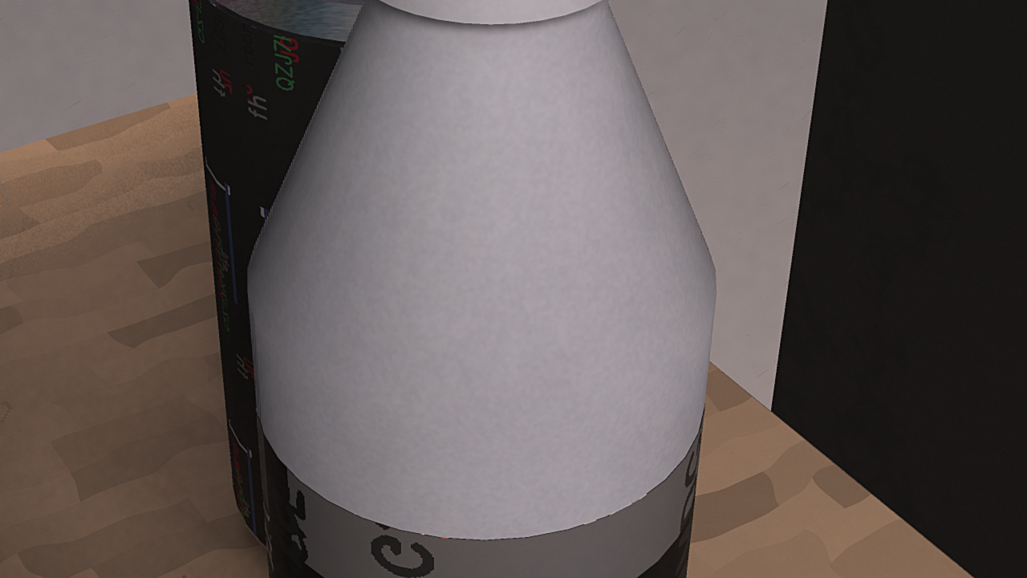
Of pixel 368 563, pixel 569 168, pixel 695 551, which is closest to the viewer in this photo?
pixel 569 168

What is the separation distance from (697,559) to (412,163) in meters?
0.180

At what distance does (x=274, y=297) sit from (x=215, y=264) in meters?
0.117

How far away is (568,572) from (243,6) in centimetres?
11.0

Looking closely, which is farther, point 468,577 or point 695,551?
point 695,551

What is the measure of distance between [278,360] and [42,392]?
19.7cm

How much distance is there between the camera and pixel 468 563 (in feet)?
0.681

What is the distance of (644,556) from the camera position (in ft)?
0.717

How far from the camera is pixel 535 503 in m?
0.203

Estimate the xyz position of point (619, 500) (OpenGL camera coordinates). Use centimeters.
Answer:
(1.2, -2.4, -20.9)

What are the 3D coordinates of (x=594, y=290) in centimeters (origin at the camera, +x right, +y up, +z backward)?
(0.9, 0.0, -19.5)

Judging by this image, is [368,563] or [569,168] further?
[368,563]

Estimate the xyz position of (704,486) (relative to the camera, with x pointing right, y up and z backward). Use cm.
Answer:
(3.8, -4.0, -36.8)

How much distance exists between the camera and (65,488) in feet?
1.193

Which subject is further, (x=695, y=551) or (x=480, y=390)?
(x=695, y=551)

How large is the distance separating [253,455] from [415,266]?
14.9cm

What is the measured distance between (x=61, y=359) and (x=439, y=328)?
0.731ft

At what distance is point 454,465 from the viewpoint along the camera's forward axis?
199 millimetres

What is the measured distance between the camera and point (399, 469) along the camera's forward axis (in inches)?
7.91

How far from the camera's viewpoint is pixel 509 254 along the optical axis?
191 millimetres

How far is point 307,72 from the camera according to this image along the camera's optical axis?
27.5 centimetres

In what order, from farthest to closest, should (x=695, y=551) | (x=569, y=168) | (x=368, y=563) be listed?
(x=695, y=551)
(x=368, y=563)
(x=569, y=168)

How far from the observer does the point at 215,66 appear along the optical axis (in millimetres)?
288
